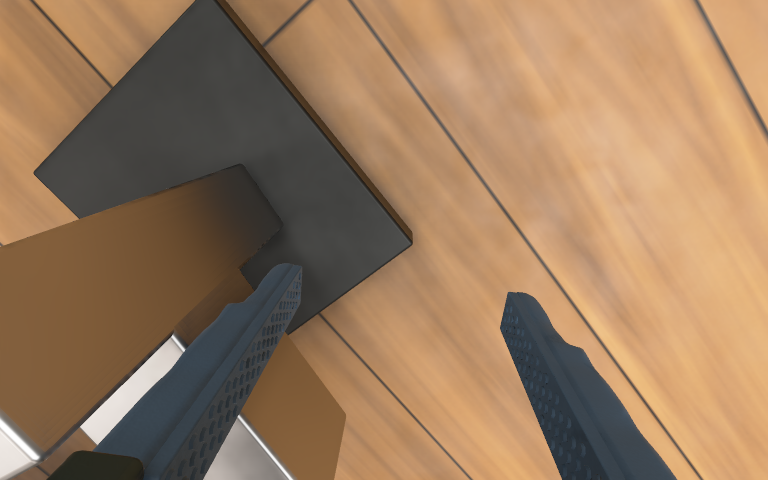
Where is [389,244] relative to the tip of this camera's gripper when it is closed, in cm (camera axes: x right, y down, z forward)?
(-0.4, -2.0, 6.2)

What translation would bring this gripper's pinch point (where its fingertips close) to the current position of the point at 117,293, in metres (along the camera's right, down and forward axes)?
(-0.076, -0.009, -0.058)

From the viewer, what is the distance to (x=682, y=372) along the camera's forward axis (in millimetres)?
266

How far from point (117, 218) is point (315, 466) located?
104 millimetres

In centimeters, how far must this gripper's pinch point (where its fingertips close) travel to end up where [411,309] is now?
9.8

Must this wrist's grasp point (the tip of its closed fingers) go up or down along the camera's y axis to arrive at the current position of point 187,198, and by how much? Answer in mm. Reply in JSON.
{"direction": "up", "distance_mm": 39}

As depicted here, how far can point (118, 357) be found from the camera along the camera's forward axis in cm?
10.0

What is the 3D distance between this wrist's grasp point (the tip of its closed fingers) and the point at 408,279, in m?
0.09

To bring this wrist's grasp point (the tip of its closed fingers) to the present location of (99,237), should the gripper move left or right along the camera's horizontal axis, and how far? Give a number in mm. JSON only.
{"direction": "left", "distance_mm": 84}

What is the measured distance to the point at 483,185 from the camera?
9.28 inches

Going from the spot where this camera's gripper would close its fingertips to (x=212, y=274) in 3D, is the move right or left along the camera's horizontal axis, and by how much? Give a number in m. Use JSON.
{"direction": "left", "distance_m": 0.068}

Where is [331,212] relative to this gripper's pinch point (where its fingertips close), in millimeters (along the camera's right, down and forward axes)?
(-35, -38, 58)

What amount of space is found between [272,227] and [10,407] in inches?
5.54

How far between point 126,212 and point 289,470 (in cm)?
9.5

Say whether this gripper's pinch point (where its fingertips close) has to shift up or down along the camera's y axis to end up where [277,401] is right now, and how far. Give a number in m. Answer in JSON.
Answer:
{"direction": "down", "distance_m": 0.033}

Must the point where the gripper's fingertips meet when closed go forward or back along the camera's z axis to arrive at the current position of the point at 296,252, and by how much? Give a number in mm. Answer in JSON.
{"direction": "forward", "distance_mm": 66}

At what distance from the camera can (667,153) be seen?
225mm

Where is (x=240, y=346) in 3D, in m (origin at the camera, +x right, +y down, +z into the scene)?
(-0.037, 0.028, 0.108)

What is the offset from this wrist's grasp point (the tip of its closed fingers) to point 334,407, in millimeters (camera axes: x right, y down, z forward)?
(-28, 48, 11)

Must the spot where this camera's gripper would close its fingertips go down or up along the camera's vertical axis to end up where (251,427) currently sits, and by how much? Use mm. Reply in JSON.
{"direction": "down", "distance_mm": 35}
